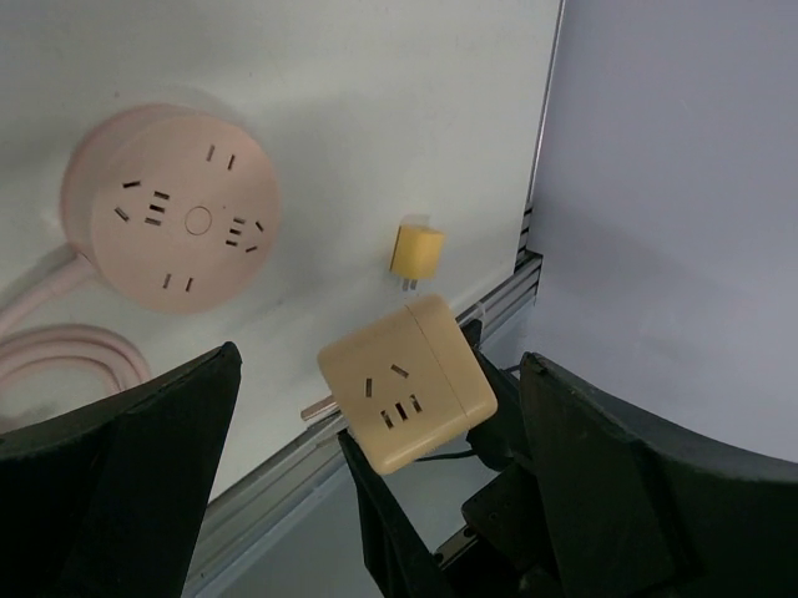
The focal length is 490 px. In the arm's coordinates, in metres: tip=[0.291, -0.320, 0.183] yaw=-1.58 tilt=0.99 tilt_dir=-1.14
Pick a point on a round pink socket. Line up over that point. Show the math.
Round pink socket: pixel (175, 224)
Spot straight below the gripper: (139, 248)
Offset right in the picture: about 0.018 m
Offset up in the picture: about 0.006 m
Picture right, in the arm's axes = (cos(yaw), sin(yaw)) = (cos(-1.58), sin(-1.58)) = (-0.009, -1.000)
Picture up, in the arm's axes = (-sin(yaw), cos(yaw)) = (1.000, -0.009)
Move = offset right * picture right + offset up * picture up = 0.018 * (-0.009, -1.000) + 0.006 * (1.000, -0.009) = (0.006, -0.018) m
Target = tip + move = (0.291, -0.320) + (0.006, -0.018) = (0.297, -0.338) m
Length of the move = sqrt(0.006^2 + (-0.018)^2) = 0.019 m
Lined up to begin with (within 0.02 m)? 0.019 < 0.02, so yes
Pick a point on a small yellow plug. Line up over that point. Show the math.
Small yellow plug: pixel (418, 253)
Spot straight below the gripper: (139, 248)
Offset right in the picture: about 0.227 m
Offset up in the picture: about -0.083 m
Picture right, in the arm's axes = (cos(yaw), sin(yaw)) = (cos(-1.58), sin(-1.58)) = (-0.009, -1.000)
Picture up, in the arm's axes = (-sin(yaw), cos(yaw)) = (1.000, -0.009)
Move = offset right * picture right + offset up * picture up = 0.227 * (-0.009, -1.000) + (-0.083) * (1.000, -0.009) = (-0.085, -0.226) m
Target = tip + move = (0.291, -0.320) + (-0.085, -0.226) = (0.206, -0.546) m
Length of the move = sqrt((-0.085)^2 + (-0.226)^2) = 0.241 m
Lined up to begin with (within 0.02 m)? 0.241 >= 0.02, so no
